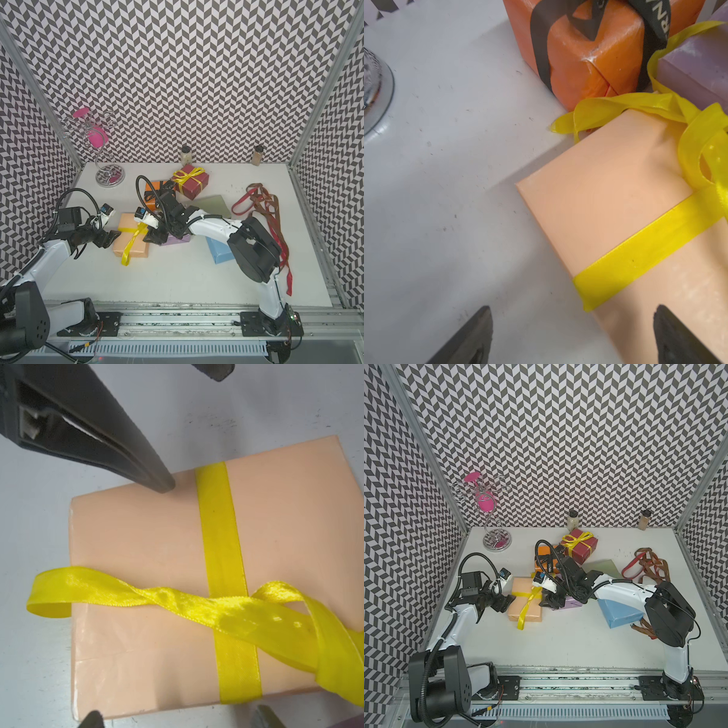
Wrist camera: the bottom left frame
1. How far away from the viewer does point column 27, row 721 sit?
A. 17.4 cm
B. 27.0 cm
A. 17.4 cm
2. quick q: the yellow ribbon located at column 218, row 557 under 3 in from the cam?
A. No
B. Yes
A. No
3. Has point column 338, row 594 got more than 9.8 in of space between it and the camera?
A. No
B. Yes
A. No
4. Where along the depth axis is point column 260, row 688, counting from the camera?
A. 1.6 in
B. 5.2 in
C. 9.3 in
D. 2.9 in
B. 5.2 in
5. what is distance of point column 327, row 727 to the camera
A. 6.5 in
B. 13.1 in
A. 6.5 in
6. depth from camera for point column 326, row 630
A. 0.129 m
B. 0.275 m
A. 0.129 m
